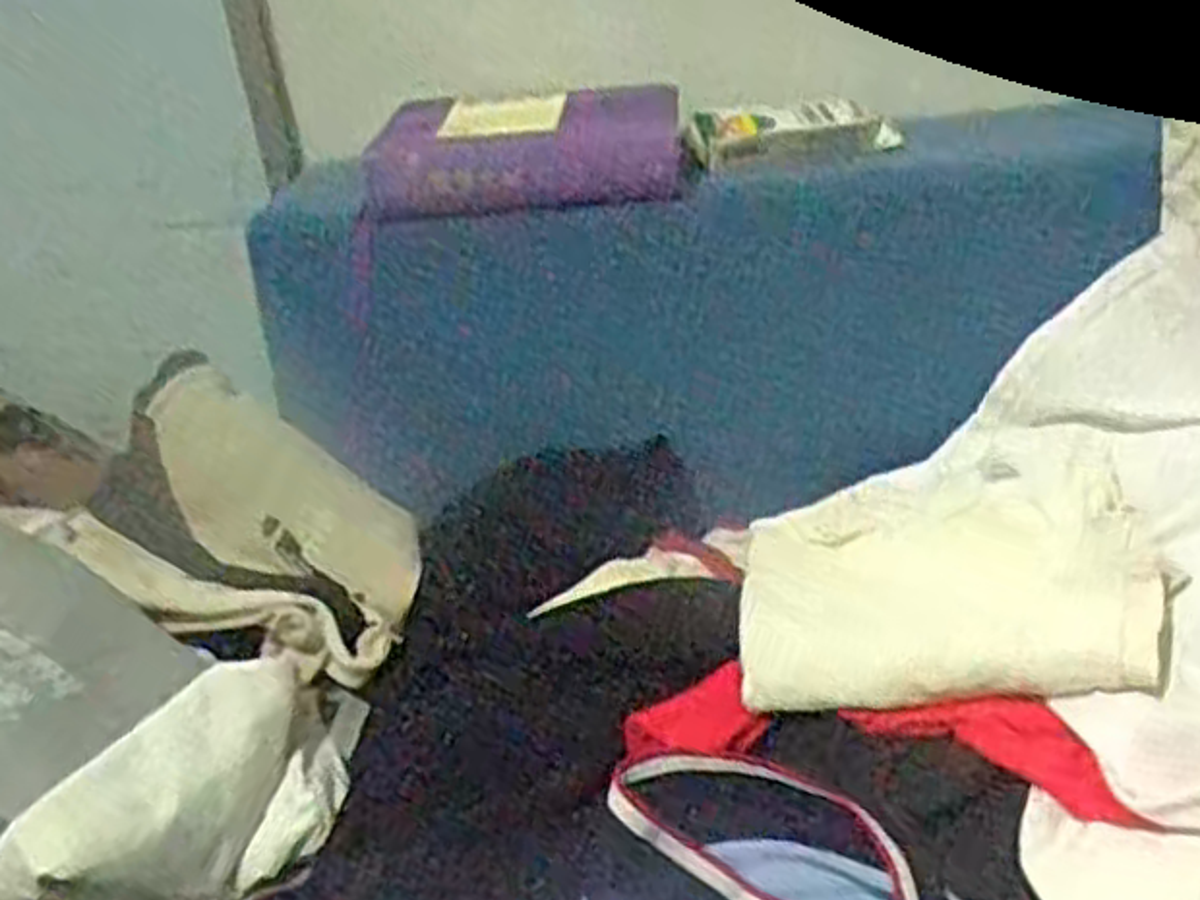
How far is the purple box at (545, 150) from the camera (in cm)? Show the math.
Edges: (363, 164), (683, 140)
Physical size: about 19.7 cm
Size in the image = sqrt((683 - 363)^2 + (164 - 140)^2) = 321 px
Focal length: about 1240 px
Distance = focal length * physical size / size in the image = 1240 * 19.7 / 321 = 76.1 cm
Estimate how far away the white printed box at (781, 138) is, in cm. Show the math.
Edges: (684, 142), (895, 124)
Physical size: about 13.5 cm
Size in the image = sqrt((895 - 684)^2 + (142 - 124)^2) = 212 px
Distance = focal length * physical size / size in the image = 1240 * 13.5 / 212 = 79.0 cm
